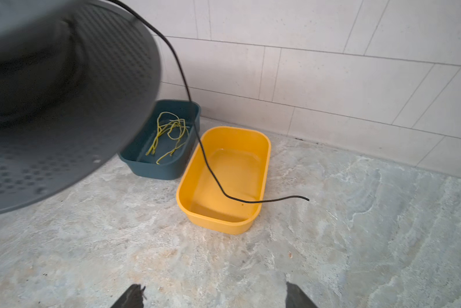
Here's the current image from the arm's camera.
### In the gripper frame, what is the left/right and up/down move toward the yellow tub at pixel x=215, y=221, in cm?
right: 0.8 cm and down: 12.0 cm

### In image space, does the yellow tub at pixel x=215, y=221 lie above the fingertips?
yes

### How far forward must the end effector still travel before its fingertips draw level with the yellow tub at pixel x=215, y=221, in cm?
21.6 cm

